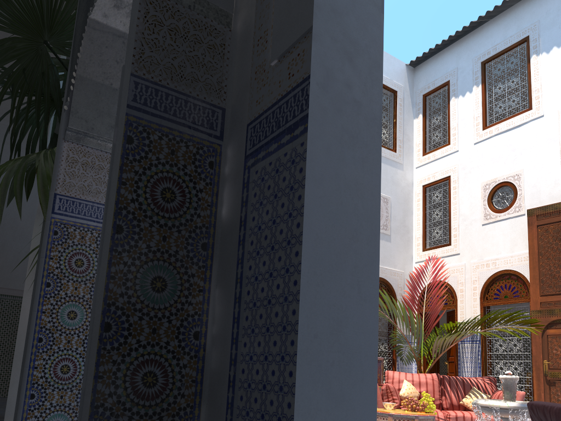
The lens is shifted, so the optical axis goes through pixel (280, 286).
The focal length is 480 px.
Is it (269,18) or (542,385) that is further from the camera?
(542,385)

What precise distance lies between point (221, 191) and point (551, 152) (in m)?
5.27

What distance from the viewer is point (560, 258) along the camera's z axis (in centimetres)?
499

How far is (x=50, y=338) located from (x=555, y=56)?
6.05 meters

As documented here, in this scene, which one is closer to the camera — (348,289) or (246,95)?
(348,289)

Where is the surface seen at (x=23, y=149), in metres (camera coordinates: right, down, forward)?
(-3.58, -1.90, 6.69)

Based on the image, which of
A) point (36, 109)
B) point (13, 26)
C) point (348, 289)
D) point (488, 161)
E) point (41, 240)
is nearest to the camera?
point (348, 289)

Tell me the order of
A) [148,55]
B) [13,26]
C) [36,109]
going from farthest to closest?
1. [36,109]
2. [13,26]
3. [148,55]

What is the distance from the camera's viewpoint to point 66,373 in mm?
2020

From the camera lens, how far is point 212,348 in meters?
1.22

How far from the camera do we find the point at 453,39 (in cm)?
685

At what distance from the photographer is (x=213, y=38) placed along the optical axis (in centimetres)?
135

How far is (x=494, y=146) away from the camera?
5938 mm

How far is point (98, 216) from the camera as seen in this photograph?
2.17 metres

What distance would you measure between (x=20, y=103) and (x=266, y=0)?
8.13 ft

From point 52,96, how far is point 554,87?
519cm

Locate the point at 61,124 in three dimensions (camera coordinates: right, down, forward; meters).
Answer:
(-0.98, -0.72, 2.15)

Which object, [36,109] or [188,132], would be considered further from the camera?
[36,109]

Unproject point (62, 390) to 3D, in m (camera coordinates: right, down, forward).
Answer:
(-0.91, 0.43, 2.00)

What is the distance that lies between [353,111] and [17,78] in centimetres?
305

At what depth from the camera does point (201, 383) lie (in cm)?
120

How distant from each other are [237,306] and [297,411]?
0.52 m

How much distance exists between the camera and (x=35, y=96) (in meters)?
3.15
